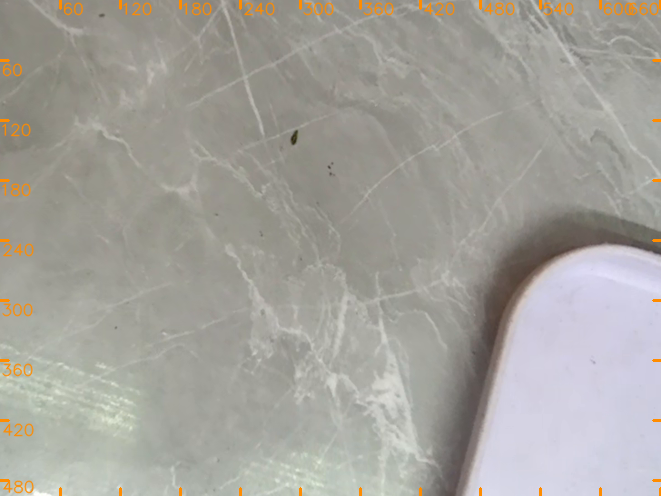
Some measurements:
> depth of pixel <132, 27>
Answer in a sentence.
From where the picture was taken, pixel <132, 27> is about 19.0cm away.
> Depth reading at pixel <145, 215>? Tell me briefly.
The depth of pixel <145, 215> is 19.1cm.
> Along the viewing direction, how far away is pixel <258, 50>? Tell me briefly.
Pixel <258, 50> lies at roughly 19.7cm from the camera.
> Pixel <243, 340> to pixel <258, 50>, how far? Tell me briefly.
The distance from pixel <243, 340> to pixel <258, 50> is 8.9cm.
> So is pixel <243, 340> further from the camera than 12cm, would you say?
Yep.
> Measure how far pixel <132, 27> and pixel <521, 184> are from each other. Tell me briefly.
Going straight from pixel <132, 27> to pixel <521, 184> covers 13.8cm.
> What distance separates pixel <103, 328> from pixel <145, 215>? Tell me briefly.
The Euclidean distance from pixel <103, 328> to pixel <145, 215> measures 3.6cm.
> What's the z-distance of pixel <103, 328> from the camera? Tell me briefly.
Looking through the camera, pixel <103, 328> is about 18.9cm away.
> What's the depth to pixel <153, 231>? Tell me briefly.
Pixel <153, 231> appears at a camera distance of 19.2cm.
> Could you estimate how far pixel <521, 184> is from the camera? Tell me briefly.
Judging by eye, pixel <521, 184> is 21.3cm from the camera.
